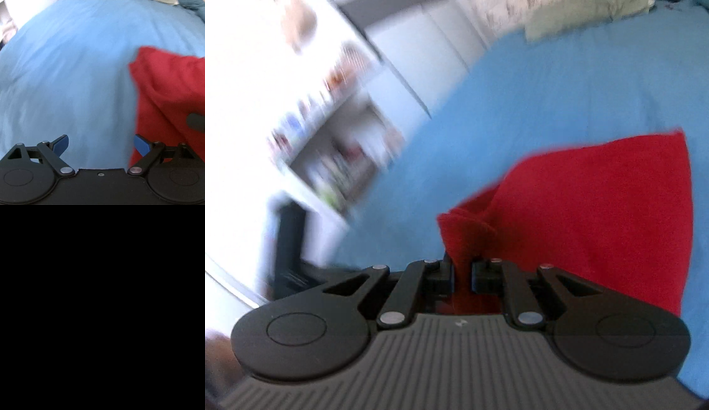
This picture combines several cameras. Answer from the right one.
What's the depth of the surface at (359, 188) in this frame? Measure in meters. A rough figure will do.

The surface at (359, 188) sits about 1.13 m away.

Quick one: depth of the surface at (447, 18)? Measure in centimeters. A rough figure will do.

Roughly 107 cm.

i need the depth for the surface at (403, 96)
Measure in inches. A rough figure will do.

Its depth is about 36 in.

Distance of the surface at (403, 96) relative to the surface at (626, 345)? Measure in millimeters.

~1053 mm

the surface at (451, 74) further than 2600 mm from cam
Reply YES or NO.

NO

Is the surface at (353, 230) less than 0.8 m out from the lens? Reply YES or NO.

YES

